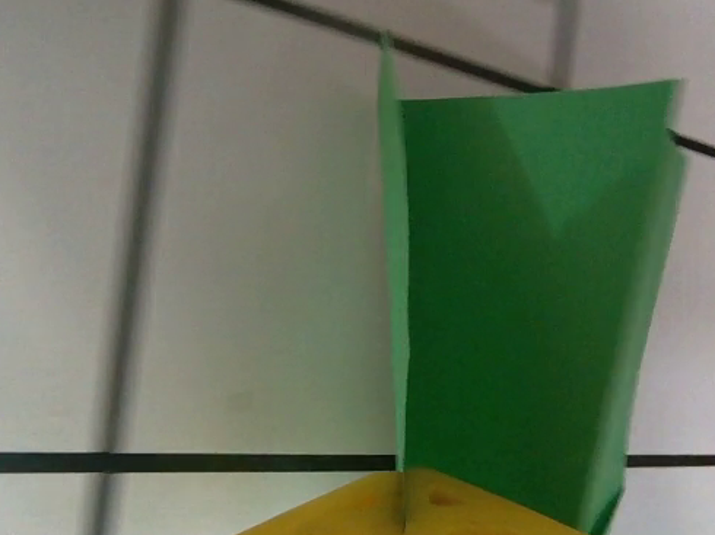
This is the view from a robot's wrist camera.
From the camera, how far is point (72,317)?
approx. 11.3 centimetres
please estimate depth for point (283,146)
approx. 12.9 centimetres
Judging from the image, how far is point (261,338) from point (283,146)?
approx. 4.3 centimetres
